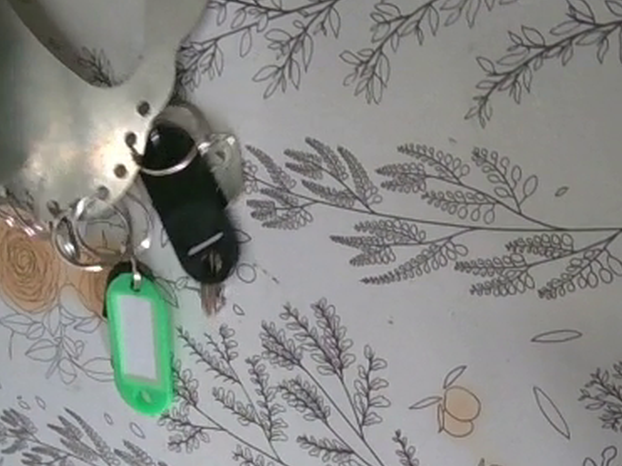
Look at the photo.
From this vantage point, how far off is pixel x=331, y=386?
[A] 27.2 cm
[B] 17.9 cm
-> B
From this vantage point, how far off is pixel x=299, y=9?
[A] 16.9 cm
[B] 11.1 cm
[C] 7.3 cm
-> A
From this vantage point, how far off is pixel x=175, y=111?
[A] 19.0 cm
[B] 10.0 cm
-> A
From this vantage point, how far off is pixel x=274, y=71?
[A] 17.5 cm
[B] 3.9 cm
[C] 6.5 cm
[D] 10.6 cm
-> A
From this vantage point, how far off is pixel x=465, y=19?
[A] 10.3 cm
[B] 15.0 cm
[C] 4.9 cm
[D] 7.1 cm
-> B
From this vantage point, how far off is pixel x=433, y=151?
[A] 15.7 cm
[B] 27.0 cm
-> A
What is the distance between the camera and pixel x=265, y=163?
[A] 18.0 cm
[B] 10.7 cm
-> A
